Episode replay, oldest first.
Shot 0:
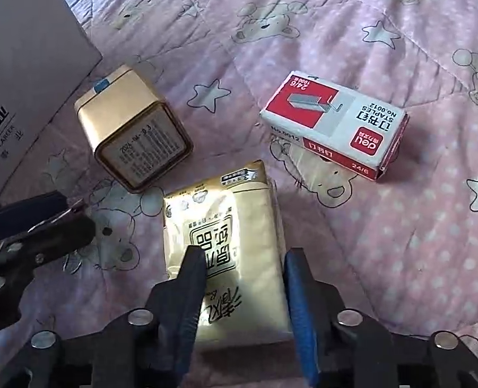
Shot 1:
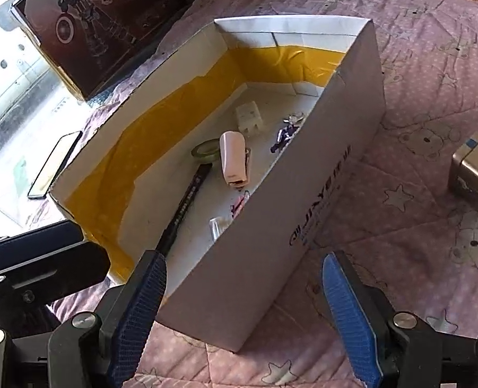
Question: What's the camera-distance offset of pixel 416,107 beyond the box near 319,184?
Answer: Roughly 72mm.

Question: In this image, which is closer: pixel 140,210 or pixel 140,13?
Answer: Pixel 140,210.

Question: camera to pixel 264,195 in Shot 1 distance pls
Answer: Roughly 202mm.

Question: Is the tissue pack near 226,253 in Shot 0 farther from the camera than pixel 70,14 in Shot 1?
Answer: No.

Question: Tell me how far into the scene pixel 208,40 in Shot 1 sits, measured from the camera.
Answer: Roughly 397mm.

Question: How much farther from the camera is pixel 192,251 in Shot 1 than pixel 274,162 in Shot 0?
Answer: 174mm.

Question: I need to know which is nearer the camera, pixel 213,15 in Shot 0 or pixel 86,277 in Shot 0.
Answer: Pixel 86,277 in Shot 0.

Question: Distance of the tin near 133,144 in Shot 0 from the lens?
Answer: Roughly 160mm.

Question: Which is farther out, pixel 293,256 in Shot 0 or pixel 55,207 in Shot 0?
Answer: Pixel 55,207 in Shot 0.

